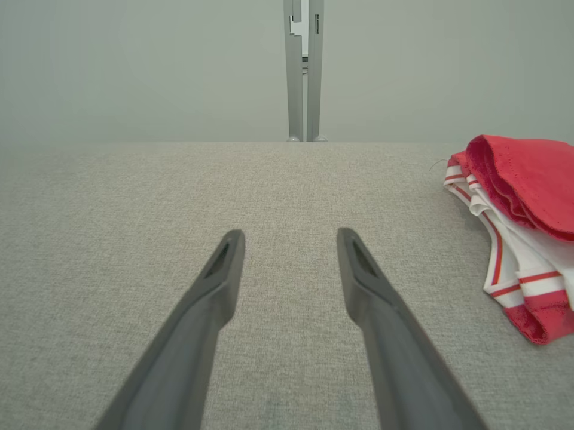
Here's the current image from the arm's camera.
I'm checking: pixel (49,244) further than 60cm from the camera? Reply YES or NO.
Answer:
NO
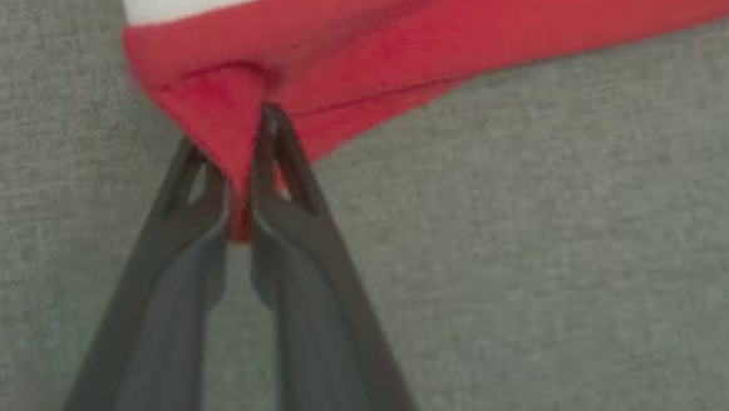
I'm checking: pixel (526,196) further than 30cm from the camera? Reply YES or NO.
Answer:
NO
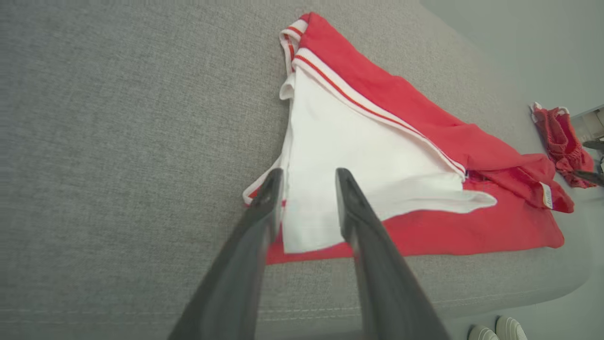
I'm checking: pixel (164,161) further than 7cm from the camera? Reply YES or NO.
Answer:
YES
